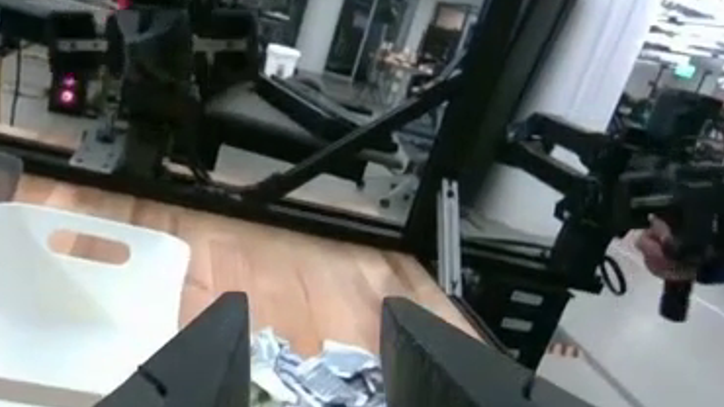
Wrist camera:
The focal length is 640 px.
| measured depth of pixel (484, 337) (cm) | 68.5 |
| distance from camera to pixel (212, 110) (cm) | 100.4 |
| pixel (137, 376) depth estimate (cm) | 7.1 |
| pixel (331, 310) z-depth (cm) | 61.7 |
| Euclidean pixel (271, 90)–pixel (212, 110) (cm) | 19.5 |
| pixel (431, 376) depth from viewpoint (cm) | 8.4 |
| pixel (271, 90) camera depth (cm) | 117.5 |
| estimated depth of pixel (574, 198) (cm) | 91.9 |
